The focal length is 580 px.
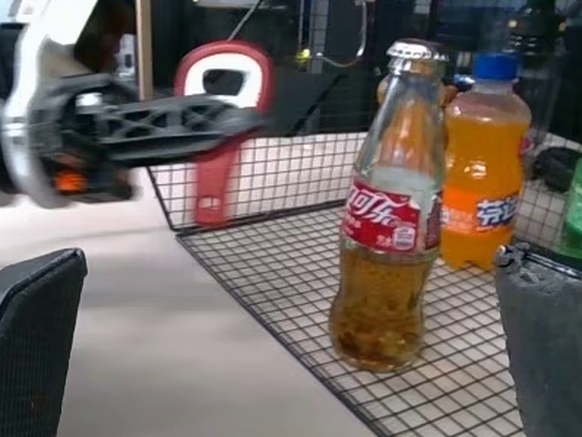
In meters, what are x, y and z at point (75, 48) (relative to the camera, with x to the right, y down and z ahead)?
(-0.112, -0.088, 0.289)

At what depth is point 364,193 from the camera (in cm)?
30.8

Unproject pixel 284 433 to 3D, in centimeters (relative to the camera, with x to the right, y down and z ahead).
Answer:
(-0.3, 10.6, 28.5)

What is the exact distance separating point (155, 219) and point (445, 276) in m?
0.246

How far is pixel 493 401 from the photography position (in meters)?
0.320

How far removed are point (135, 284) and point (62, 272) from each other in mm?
321

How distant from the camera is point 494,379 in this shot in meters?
0.338

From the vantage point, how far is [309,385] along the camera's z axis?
0.320 metres

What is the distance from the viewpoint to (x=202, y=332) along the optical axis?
0.354 metres

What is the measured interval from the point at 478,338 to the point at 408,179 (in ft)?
0.437

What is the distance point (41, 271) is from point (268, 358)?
0.269m

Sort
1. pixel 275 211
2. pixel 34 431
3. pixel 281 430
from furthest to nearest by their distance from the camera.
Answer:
pixel 275 211 → pixel 281 430 → pixel 34 431

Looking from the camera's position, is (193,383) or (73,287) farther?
(193,383)

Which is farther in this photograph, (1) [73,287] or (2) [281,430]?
(2) [281,430]

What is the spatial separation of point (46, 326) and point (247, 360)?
26.5cm

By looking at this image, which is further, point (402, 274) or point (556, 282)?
point (402, 274)

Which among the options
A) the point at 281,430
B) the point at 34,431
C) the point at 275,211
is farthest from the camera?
the point at 275,211

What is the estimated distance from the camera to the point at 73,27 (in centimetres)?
28.5

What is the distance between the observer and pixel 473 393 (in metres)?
0.324

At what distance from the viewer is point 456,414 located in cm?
30.8

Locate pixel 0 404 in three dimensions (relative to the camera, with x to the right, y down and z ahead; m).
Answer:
(-0.034, 0.022, 0.065)

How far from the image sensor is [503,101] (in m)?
0.418

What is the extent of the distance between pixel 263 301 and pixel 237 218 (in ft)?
0.442
